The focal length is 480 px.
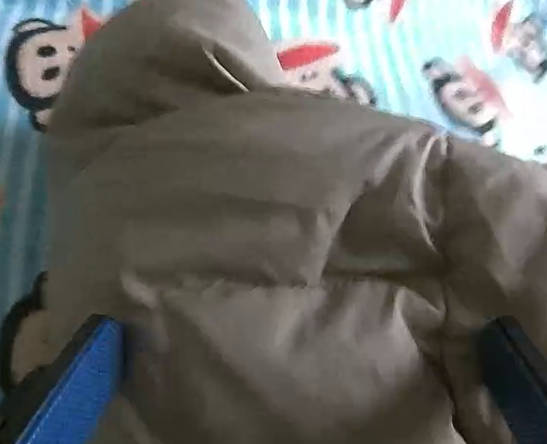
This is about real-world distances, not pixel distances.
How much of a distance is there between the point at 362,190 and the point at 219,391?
7.0 cm

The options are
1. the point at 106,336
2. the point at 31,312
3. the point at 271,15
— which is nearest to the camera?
the point at 106,336

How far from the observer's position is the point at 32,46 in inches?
10.02

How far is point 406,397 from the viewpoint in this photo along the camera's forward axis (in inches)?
4.85

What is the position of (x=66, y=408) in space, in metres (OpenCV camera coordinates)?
(-0.044, 0.040, 0.090)

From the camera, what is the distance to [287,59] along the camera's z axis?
1.013ft

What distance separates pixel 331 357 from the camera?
0.125 meters

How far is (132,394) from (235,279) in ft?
0.149

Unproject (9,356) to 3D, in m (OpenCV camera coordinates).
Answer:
(-0.129, 0.068, 0.202)

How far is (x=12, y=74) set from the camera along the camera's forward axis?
246 millimetres

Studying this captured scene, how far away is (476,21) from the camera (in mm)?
376

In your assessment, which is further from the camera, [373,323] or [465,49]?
[465,49]

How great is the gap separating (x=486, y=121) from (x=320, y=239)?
261 mm

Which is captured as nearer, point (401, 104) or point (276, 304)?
point (276, 304)

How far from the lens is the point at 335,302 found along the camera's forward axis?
0.439ft

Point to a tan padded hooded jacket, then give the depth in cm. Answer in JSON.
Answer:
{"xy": [297, 279], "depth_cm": 13.4}

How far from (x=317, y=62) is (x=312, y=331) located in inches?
9.25

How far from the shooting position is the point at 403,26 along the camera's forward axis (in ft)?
1.159
